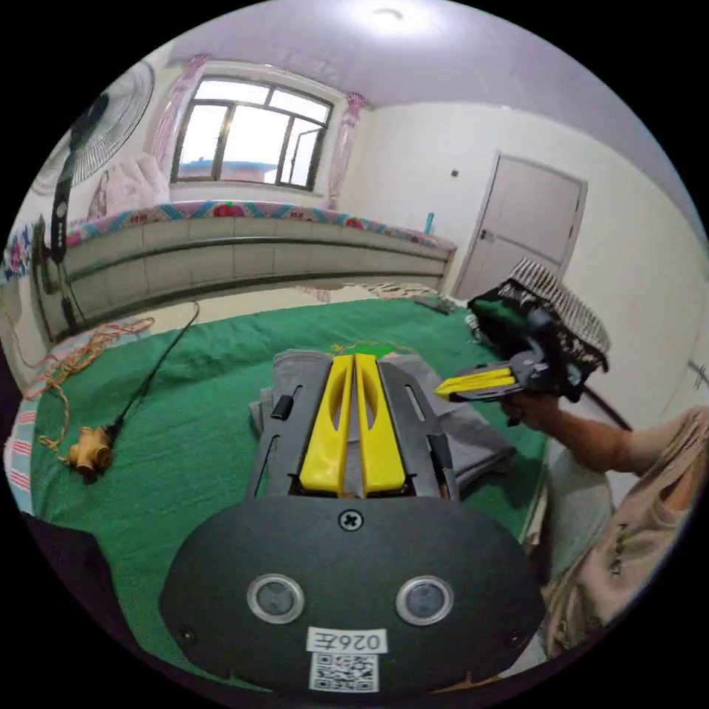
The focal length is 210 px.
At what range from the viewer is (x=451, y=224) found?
2.706 metres

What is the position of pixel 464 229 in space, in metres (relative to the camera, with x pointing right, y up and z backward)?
(1.662, 1.921, -2.601)

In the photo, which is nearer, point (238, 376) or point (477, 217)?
point (238, 376)

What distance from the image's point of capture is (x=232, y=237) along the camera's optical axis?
1015mm

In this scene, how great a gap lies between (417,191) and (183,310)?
3859 millimetres

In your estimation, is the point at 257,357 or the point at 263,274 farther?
the point at 263,274

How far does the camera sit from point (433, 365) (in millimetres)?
645

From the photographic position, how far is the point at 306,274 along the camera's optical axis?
1.532 m

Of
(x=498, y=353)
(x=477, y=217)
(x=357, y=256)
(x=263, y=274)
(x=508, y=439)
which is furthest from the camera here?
(x=477, y=217)

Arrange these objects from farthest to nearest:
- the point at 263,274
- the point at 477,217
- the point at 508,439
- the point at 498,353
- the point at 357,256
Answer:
the point at 477,217 > the point at 357,256 > the point at 263,274 > the point at 498,353 > the point at 508,439

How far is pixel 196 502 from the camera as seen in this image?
0.211 meters

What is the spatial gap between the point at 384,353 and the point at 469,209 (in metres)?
3.280

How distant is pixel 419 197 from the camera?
289.2cm

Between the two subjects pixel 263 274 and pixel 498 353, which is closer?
pixel 498 353

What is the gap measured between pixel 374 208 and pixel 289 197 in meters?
1.611

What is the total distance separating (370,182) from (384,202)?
641 millimetres

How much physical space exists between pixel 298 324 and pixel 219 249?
87.9cm

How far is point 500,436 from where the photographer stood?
0.385 metres

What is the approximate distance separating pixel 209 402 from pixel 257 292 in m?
0.642

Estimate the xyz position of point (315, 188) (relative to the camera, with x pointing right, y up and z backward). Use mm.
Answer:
(-811, 3402, -3464)

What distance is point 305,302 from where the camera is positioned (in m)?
0.853

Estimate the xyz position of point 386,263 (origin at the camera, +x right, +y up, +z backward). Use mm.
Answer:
(336, 962, -2091)

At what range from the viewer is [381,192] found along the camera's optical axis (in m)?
3.272
